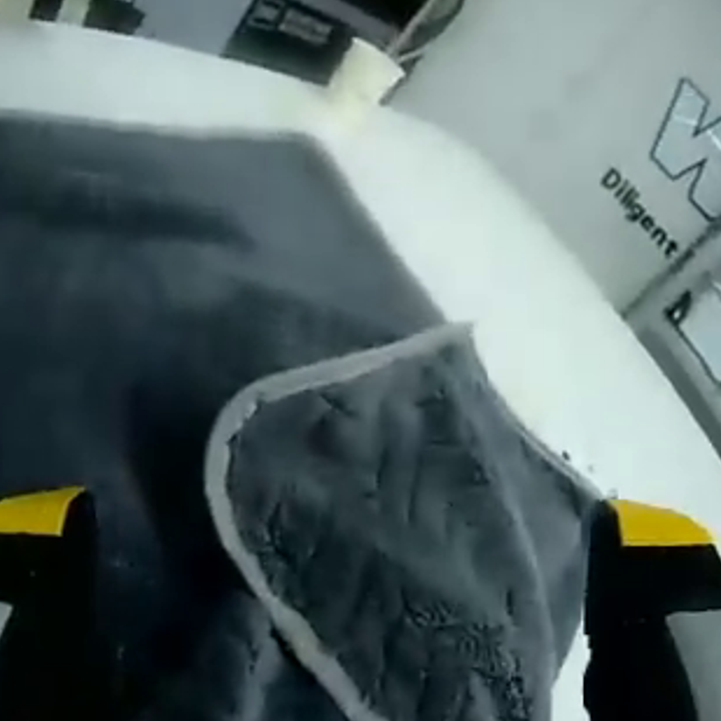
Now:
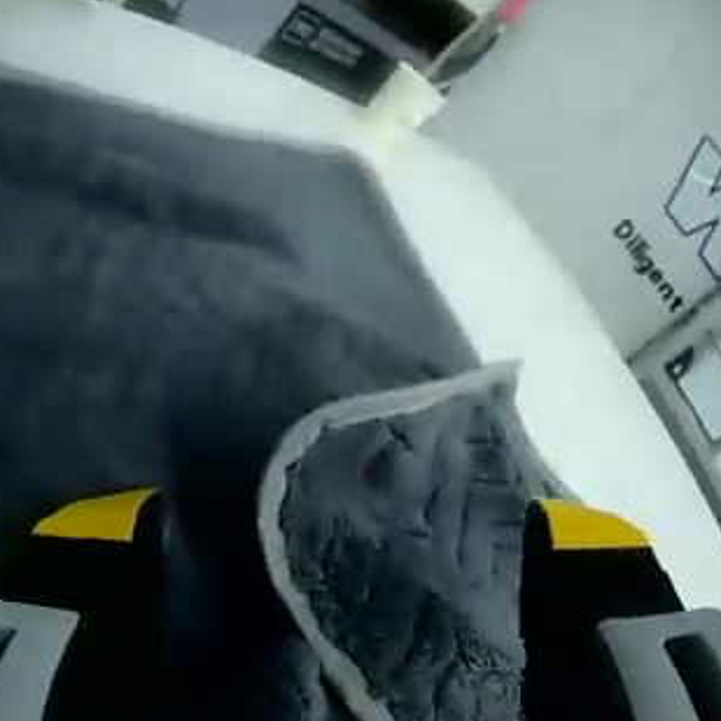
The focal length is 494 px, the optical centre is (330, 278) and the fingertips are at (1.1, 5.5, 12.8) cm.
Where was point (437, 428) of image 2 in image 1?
[379, 393]
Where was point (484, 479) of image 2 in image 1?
[436, 440]
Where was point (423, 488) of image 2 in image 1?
[370, 452]
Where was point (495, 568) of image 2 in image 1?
[450, 526]
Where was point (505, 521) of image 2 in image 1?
[459, 480]
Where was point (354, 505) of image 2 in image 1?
[300, 472]
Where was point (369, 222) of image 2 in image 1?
[328, 203]
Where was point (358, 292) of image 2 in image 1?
[315, 272]
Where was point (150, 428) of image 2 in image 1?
[112, 414]
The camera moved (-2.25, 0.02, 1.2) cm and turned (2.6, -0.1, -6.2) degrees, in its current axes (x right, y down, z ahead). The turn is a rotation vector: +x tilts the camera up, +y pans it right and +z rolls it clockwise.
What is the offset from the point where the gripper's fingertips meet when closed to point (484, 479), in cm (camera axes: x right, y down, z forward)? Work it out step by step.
In image 1: (436, 440)
Lens distortion: too large to triangulate
Depth by eye ≈ 16.0 cm
Right of the camera ≈ 5.5 cm
Down from the camera ≈ 7.2 cm
Offset = (right, down, depth) - fingertips = (5.5, 7.2, 16.0) - (1.1, 5.5, 12.8) = (4.4, 1.7, 3.2) cm
Would closing now pinch that exact spot? no
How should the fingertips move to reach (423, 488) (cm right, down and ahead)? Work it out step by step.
In image 1: (370, 452)
Lens distortion: too large to triangulate
Depth by eye ≈ 14.5 cm
Right of the camera ≈ 3.0 cm
Down from the camera ≈ 6.7 cm
Offset = (right, down, depth) - fingertips = (3.0, 6.7, 14.5) - (1.1, 5.5, 12.8) = (1.9, 1.2, 1.7) cm
Would closing now pinch that exact spot? no
